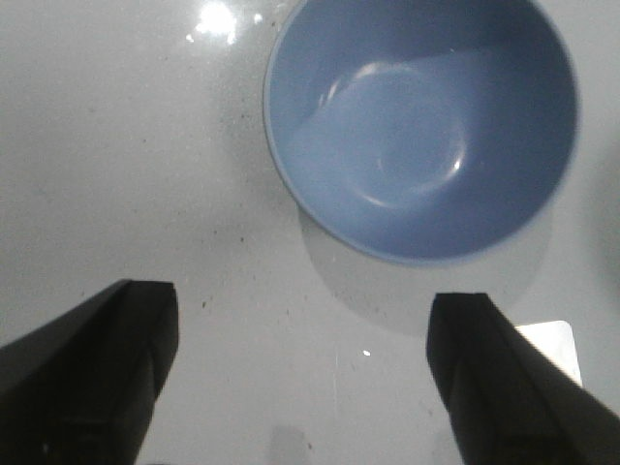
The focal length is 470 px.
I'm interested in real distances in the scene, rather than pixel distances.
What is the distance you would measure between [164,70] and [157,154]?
48 mm

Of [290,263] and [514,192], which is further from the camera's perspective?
[290,263]

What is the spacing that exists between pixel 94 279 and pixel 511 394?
0.747 feet

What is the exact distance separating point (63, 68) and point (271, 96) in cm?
13.7

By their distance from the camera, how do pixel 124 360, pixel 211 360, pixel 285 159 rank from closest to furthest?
pixel 124 360 < pixel 285 159 < pixel 211 360

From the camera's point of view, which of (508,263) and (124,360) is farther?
(508,263)

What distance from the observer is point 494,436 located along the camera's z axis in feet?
0.24

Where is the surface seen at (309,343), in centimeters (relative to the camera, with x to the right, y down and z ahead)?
(-0.1, 6.9, 24.9)

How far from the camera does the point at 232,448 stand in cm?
24.3

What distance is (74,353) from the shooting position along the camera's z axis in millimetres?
80

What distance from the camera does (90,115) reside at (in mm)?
263

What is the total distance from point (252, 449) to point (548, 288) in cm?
17.5

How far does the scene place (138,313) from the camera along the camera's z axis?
9.7cm

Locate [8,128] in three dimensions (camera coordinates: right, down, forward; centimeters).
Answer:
(-16.5, -4.5, 26.2)

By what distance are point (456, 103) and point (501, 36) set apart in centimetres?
4.1

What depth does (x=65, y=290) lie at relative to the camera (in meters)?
0.25

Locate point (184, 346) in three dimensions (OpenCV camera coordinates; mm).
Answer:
(-66, 70, 248)

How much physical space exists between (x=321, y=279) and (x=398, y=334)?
0.05 metres

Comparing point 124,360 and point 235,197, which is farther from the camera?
point 235,197

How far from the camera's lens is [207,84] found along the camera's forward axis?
0.870ft

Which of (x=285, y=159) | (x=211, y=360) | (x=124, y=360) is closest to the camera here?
(x=124, y=360)

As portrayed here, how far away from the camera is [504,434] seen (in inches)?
2.80

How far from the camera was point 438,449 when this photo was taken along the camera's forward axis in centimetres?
24.4
